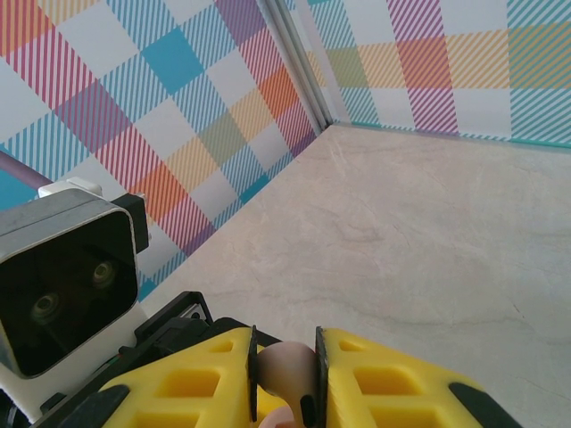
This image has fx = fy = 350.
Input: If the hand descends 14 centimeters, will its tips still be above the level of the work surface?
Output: Yes
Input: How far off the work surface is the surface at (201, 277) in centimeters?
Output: 0.0 centimeters
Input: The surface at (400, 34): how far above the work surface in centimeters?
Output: 17.7 centimeters
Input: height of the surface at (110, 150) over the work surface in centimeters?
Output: 23.5 centimeters
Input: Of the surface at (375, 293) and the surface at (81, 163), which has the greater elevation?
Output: The surface at (81, 163)
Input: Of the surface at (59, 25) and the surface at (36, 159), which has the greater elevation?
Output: The surface at (59, 25)
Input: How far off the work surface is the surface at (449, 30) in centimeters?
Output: 17.4 centimeters
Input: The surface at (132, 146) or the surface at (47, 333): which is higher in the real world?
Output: The surface at (47, 333)
